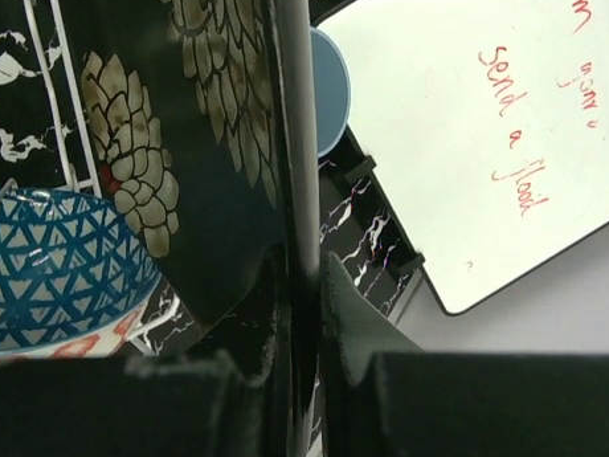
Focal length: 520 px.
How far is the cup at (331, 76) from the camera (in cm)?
32.1
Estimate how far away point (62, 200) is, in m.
0.289
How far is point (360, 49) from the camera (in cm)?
42.3
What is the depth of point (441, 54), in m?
0.447
